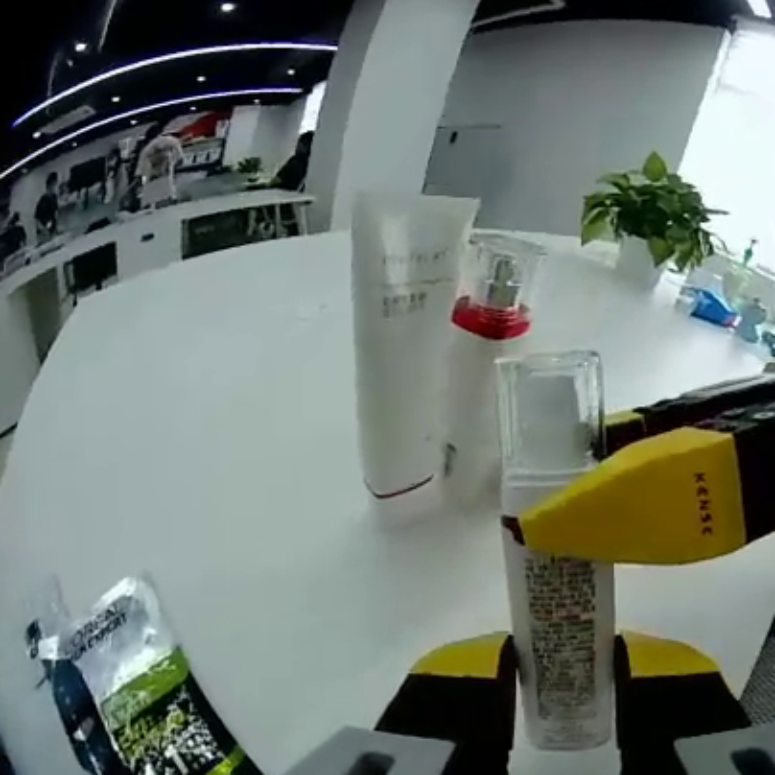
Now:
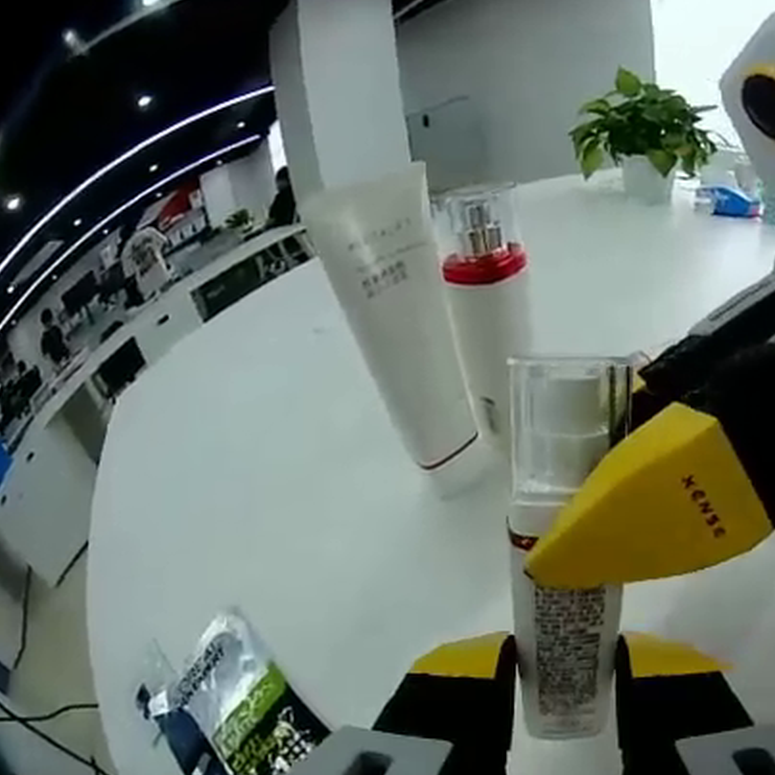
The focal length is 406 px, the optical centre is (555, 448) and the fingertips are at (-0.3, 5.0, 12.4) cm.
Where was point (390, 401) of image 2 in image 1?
[365, 420]
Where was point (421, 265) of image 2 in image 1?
[440, 301]
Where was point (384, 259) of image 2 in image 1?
[412, 285]
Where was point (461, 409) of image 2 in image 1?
[425, 449]
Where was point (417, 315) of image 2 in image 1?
[420, 348]
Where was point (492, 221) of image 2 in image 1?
[513, 279]
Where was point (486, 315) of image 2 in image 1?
[478, 367]
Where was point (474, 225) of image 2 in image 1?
[497, 277]
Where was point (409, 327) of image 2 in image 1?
[409, 357]
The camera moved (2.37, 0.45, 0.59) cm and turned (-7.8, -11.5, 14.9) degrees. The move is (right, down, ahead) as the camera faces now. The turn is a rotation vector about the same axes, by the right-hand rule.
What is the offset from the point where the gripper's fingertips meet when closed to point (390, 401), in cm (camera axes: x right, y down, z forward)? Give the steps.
Same point in image 1: (365, 420)
Lens distortion: large, but it mostly cancels out here
Corrected for the turn = (365, 420) rotated by (7.8, 11.5, -14.9) degrees = (447, 405)
Parallax in x = 447 - 390 = 57 px
Pixels from centre = 447 - 555 = -108 px
Depth = (focal length · move right - pixels from centre · move ahead) / parallax = (406 · 2.37 - (-108) · 0.59) / 57 = (962.22 - (-63.72)) / 57 = 1025.94 / 57 = 18.0 cm
Right of the camera ≈ -7.9 cm
Down from the camera ≈ -2.2 cm
Offset = (right, down, depth) - fingertips = (-7.9, -2.2, 18.0) - (-0.3, 5.0, 12.4) = (-7.6, -7.2, 5.6) cm
Is that point where the fingertips would close? no
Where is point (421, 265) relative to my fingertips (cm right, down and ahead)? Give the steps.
Same point in image 1: (440, 301)
Lens distortion: too large to triangulate
Depth ≈ 16.3 cm
Right of the camera ≈ -6.1 cm
Down from the camera ≈ -8.3 cm
Offset = (right, down, depth) - fingertips = (-6.1, -8.3, 16.3) - (-0.3, 5.0, 12.4) = (-5.8, -13.3, 3.9) cm
Is that point where the fingertips would close? no
